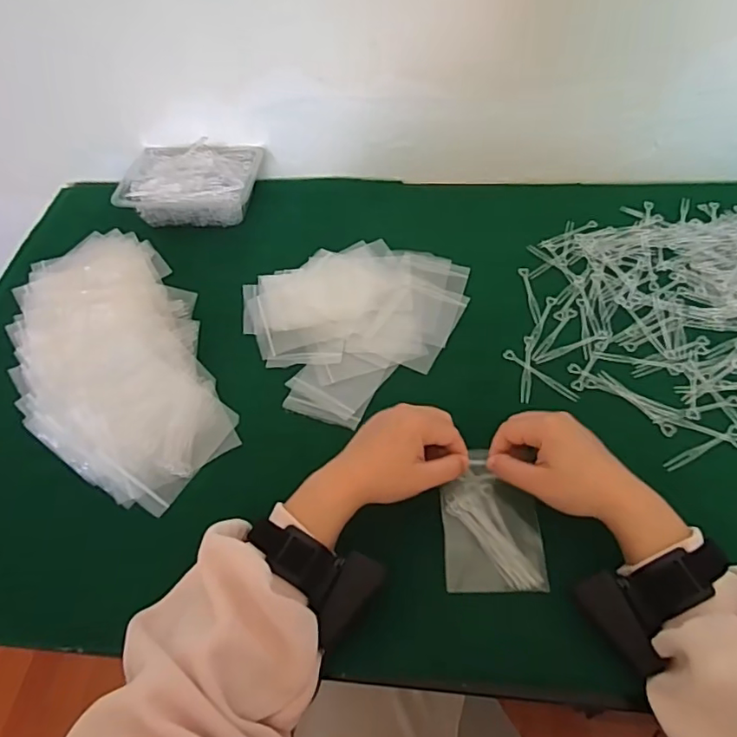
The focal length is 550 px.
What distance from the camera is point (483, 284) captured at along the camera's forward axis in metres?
0.634

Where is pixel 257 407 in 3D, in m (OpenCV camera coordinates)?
(-0.111, 0.039, 0.554)

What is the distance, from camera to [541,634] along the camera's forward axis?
0.464m

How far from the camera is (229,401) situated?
55.8 centimetres

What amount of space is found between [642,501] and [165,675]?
1.143ft

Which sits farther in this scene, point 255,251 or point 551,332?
point 255,251

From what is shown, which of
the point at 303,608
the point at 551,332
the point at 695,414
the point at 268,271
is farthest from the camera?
the point at 268,271

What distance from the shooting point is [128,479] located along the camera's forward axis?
0.496 meters

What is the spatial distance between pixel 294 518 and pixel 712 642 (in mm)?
283

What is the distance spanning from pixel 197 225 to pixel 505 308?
411 mm

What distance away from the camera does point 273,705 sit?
0.370m

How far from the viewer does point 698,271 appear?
0.619m

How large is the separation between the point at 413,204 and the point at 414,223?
3.4 centimetres

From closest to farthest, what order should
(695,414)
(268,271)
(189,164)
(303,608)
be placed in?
(303,608)
(695,414)
(268,271)
(189,164)

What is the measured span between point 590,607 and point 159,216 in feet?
2.135

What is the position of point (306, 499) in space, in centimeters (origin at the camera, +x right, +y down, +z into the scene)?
(-4.9, 10.3, 43.5)

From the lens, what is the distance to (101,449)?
0.496m

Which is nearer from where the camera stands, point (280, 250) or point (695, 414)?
point (695, 414)

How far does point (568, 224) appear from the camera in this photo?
2.248ft

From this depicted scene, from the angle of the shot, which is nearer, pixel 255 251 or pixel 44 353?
pixel 44 353

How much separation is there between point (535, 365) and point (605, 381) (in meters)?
0.068

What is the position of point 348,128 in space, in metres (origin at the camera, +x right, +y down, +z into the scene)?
(-0.026, -0.325, 0.750)

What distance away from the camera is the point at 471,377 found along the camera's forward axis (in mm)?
560
